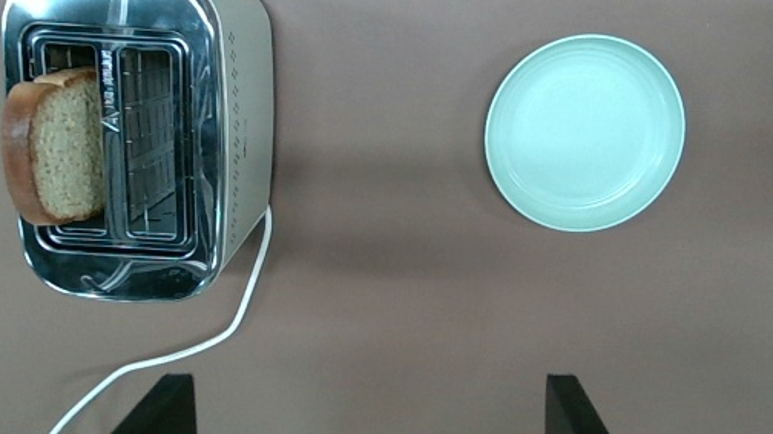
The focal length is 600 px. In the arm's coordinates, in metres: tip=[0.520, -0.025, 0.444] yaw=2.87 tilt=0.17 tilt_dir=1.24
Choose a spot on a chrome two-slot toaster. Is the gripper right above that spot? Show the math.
Chrome two-slot toaster: pixel (177, 43)
Going straight down, the gripper lands at: (404, 108)
Gap right in the image ≈ -0.151 m
Gap up in the image ≈ 0.079 m
Image right, in the arm's axes = (cos(yaw), sin(yaw)) = (cos(2.87), sin(2.87)) = (-0.963, 0.268)
Image up, in the arm's axes = (-sin(yaw), cos(yaw)) = (-0.268, -0.963)
Move = gap right × image right + gap up × image up = -0.151 × (-0.963, 0.268) + 0.079 × (-0.268, -0.963) = (0.124, -0.117) m
New position = tip + move = (0.520, -0.025) + (0.124, -0.117) = (0.644, -0.142) m
Length of the move = √(0.124² + (-0.117)²) = 0.170 m
Lined up (within 0.02 m)? 0.170 ≥ 0.02, so no
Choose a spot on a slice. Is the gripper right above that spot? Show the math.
Slice: pixel (49, 128)
Going straight down, the gripper lands at: (404, 108)
Gap right in the image ≈ -0.230 m
Gap up in the image ≈ 0.029 m, ignoring height (the point only appears below the landing spot because of the viewpoint)
Image right, in the arm's axes = (cos(yaw), sin(yaw)) = (cos(2.87), sin(2.87)) = (-0.963, 0.268)
Image up, in the arm's axes = (-sin(yaw), cos(yaw)) = (-0.268, -0.963)
Move = gap right × image right + gap up × image up = -0.230 × (-0.963, 0.268) + 0.029 × (-0.268, -0.963) = (0.214, -0.090) m
New position = tip + move = (0.520, -0.025) + (0.214, -0.090) = (0.734, -0.115) m
Length of the move = √(0.214² + (-0.090)²) = 0.232 m
Lined up (within 0.02 m)? 0.232 ≥ 0.02, so no
